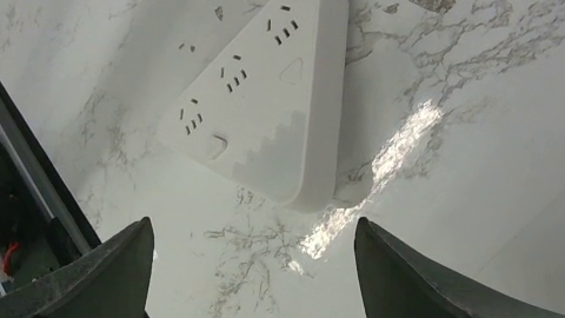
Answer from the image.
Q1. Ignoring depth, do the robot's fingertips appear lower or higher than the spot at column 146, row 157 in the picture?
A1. Lower.

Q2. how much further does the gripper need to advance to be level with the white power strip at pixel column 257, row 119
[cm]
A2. 11

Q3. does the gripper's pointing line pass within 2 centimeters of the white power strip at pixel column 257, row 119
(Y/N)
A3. N.

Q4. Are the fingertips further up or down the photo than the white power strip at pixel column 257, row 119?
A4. Down.

